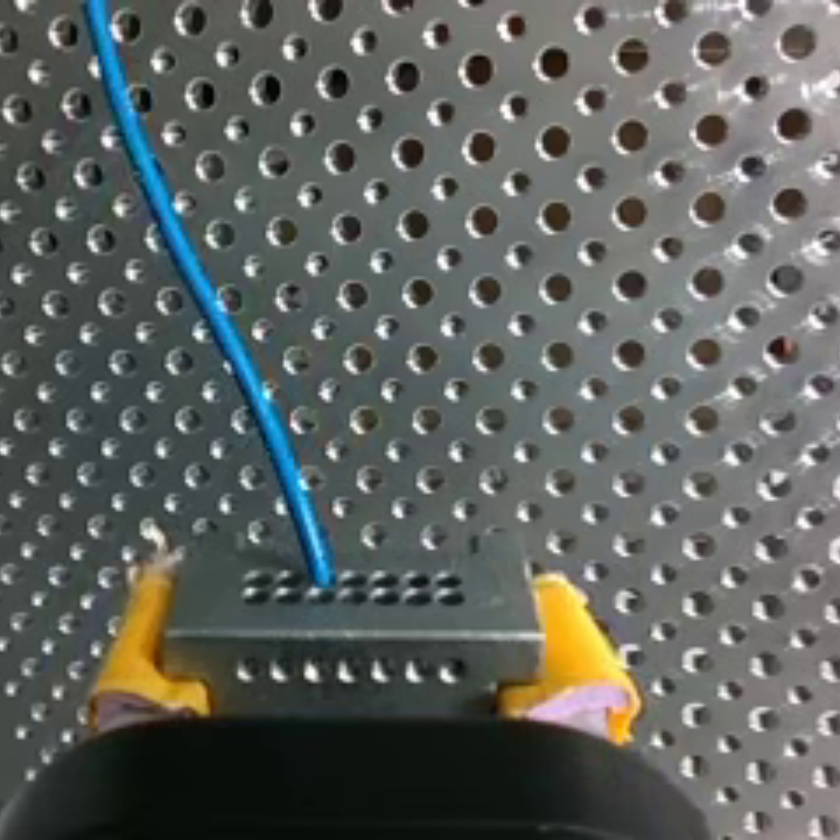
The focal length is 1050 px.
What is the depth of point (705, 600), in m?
0.33
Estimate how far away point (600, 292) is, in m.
0.30
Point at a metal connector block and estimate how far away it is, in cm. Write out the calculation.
Position in the image: (400, 642)
Edges: (169, 624), (537, 624)
Size in the image = 537 - 169 = 368 px
Physical size ≈ 3.9 cm
Distance from the camera = focal length * physical size / size in the image = 1050 * 3.9 / 368 = 11.1 cm
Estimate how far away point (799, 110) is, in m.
0.27
